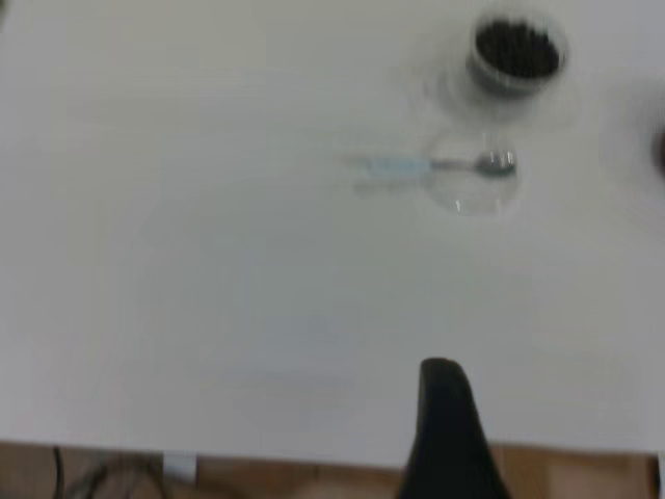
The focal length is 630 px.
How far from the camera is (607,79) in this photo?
0.615 metres

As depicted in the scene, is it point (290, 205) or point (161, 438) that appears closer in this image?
point (161, 438)

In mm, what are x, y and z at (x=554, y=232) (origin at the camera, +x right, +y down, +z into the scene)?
(185, -21, 552)

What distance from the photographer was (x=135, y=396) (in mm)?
475

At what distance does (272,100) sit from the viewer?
57.4 centimetres

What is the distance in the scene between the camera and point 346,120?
1.881ft

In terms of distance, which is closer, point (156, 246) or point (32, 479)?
point (156, 246)

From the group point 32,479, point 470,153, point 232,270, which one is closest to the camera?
point 232,270

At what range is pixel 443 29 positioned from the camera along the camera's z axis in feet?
2.032

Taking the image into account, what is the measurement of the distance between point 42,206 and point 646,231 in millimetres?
509

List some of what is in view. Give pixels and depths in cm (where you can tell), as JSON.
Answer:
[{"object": "spoon", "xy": [436, 165], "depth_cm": 56.4}, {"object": "brown wooden strip", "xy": [261, 479]}]

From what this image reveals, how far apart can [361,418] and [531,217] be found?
0.750 feet

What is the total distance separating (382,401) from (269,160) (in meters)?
0.225

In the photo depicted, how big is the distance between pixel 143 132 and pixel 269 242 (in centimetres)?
14.8

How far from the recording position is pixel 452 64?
1.985 feet

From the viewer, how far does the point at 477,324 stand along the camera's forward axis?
0.517 metres

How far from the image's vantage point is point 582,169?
576 millimetres

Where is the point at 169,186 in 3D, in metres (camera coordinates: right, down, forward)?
(-0.142, -0.059, 0.534)
